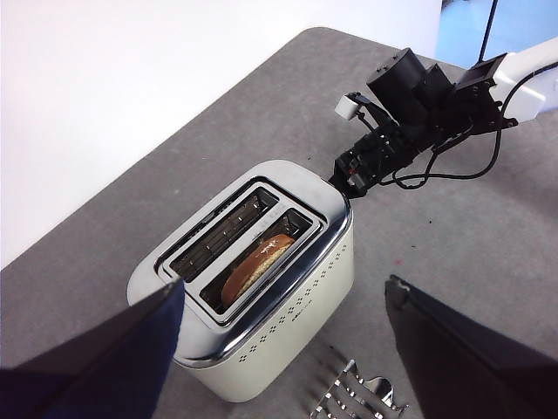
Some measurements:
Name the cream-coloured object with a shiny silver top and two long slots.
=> It is a toaster.
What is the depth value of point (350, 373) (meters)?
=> 0.504 metres
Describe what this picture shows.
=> A cream and silver two-slot toaster with a piece of bread in one slot sits on a grey surface, with a black robotic device with cables beside it and gripper fingers in the foreground.
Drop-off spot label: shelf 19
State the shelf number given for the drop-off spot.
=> The drop-off spot is shelf 19.
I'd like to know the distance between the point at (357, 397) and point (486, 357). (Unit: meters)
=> 0.456 metres
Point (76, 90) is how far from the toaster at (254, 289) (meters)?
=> 0.486 metres
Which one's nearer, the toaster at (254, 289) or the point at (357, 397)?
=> The toaster
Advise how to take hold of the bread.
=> Grip its exposed top edge gently.
